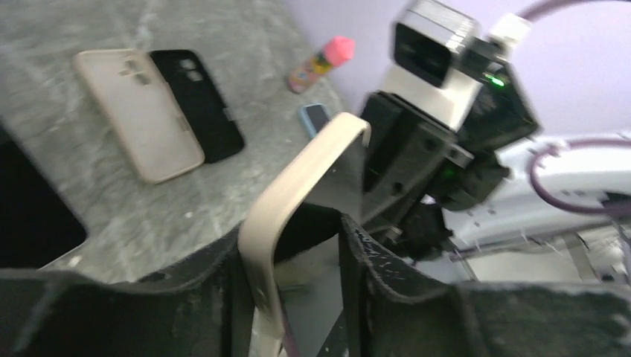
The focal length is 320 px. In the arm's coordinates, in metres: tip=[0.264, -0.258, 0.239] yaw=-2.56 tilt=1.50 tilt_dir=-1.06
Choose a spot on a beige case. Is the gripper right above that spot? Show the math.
Beige case: pixel (121, 76)
Going straight down, the gripper lands at: (301, 218)
Error right in the picture ≈ -0.080 m
Error up in the picture ≈ 0.218 m
Picture right, in the arm's axes = (cos(yaw), sin(yaw)) = (cos(-2.56), sin(-2.56)) = (-0.836, -0.549)
Picture up, in the arm's axes = (-sin(yaw), cos(yaw)) = (0.549, -0.836)
Move = error right × picture right + error up × picture up = -0.080 × (-0.836, -0.549) + 0.218 × (0.549, -0.836) = (0.187, -0.138) m
Target = tip + move = (0.264, -0.258) + (0.187, -0.138) = (0.451, -0.396) m
Length of the move = √(0.187² + (-0.138)²) = 0.232 m
Lined up (within 0.02 m)? 0.232 ≥ 0.02, so no
